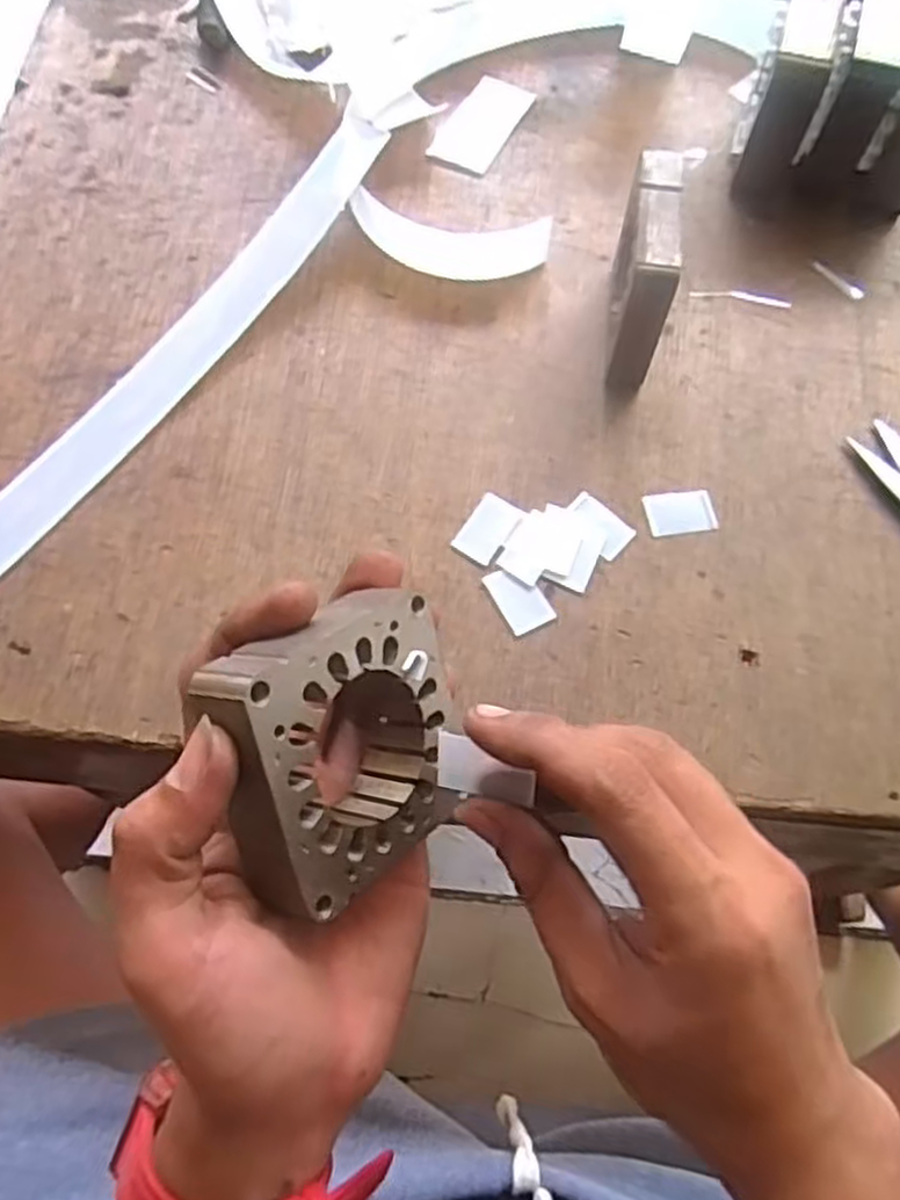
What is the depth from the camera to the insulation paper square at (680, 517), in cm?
38.5
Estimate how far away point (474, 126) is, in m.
0.472
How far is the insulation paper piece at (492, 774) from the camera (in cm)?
25.9
